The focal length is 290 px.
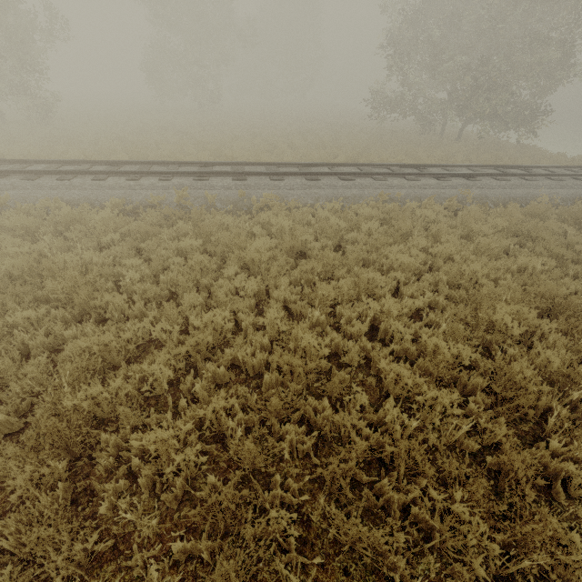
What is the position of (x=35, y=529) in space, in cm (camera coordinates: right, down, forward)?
(-213, 200, 244)

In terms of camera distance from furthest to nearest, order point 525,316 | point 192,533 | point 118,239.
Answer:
point 118,239
point 525,316
point 192,533

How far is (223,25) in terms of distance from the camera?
28172 mm

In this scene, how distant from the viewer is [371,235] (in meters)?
8.06

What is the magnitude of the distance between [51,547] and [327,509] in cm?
246

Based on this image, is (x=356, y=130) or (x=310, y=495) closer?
(x=310, y=495)

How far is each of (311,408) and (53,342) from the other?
425 cm

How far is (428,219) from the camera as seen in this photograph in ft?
29.9

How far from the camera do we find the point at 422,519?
3.01m

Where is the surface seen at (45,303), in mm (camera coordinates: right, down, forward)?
(-4685, 235, 5562)

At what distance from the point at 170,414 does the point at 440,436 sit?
11.4ft

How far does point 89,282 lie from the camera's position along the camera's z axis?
5.69 m

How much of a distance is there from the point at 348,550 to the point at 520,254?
801cm

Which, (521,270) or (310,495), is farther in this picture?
(521,270)

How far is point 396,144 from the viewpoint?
65.7 ft

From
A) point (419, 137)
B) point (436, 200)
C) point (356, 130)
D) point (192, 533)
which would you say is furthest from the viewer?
point (356, 130)

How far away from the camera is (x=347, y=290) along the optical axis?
20.3ft

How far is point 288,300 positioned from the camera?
19.0 feet

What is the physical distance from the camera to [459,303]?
602cm

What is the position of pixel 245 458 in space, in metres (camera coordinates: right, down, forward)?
(-0.54, 1.96, 3.40)

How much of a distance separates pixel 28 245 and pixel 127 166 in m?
6.20

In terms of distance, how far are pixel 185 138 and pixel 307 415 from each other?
67.9 ft

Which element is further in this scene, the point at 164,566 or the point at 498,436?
the point at 498,436
